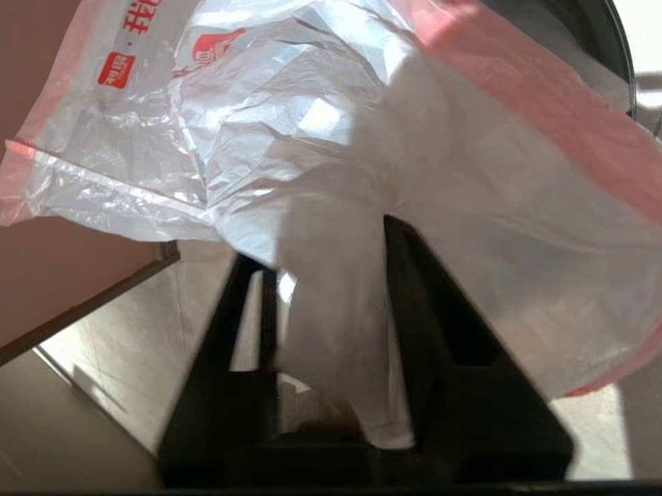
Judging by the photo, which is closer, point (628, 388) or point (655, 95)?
point (655, 95)

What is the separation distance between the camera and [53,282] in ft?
1.89

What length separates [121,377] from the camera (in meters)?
1.05

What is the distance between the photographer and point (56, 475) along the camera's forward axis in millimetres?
983

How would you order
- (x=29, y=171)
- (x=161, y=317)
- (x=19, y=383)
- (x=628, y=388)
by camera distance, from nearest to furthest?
1. (x=29, y=171)
2. (x=628, y=388)
3. (x=161, y=317)
4. (x=19, y=383)

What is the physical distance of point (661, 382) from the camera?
50.8 centimetres

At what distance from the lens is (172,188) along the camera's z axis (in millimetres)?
427

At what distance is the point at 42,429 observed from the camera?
104.0cm

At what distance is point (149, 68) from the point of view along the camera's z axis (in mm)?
417

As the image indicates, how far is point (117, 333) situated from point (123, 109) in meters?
0.71

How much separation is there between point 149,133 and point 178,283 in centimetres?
44.8

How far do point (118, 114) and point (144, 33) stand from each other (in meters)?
0.09

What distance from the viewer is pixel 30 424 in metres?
1.03

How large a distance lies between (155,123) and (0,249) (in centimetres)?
26.6

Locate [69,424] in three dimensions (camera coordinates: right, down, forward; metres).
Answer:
(-0.680, 0.458, 1.095)

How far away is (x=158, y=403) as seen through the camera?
1.03 meters

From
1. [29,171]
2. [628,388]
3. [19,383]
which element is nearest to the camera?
[29,171]

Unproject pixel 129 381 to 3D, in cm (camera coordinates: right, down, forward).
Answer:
(-49.6, 32.8, 104.7)

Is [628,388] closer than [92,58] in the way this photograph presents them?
No

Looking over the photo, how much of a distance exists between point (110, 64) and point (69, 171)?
11.5 centimetres

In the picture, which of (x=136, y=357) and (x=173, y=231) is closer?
(x=173, y=231)

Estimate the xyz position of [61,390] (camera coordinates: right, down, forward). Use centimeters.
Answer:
(-73.6, 38.7, 114.5)
